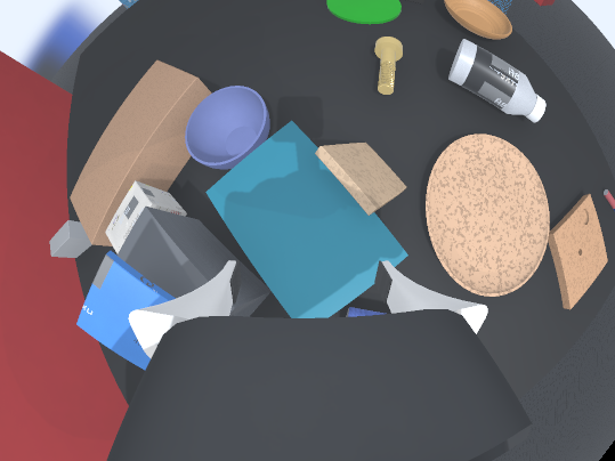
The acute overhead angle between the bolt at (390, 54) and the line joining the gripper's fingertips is 76°.
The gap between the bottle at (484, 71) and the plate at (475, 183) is 34 mm.
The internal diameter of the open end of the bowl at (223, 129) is 77 mm.
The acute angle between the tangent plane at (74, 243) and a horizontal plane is 90°.
